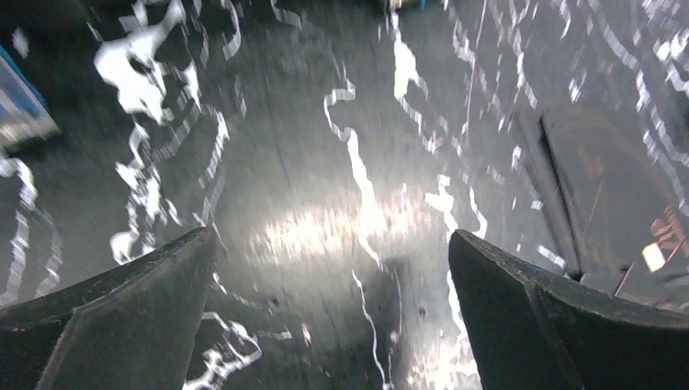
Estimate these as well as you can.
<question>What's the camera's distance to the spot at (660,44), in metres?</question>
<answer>Estimated at 0.246 metres.</answer>
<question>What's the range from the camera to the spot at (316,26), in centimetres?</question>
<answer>Somewhere near 19.4 centimetres.</answer>
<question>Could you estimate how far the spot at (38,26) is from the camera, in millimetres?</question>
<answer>I'd say 154 millimetres.</answer>
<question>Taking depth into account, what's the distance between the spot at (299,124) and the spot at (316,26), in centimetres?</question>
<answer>That's roughly 5.3 centimetres.</answer>
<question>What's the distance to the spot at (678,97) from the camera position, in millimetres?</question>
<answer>Somewhere near 239 millimetres.</answer>
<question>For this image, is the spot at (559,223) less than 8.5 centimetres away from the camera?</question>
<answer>No</answer>
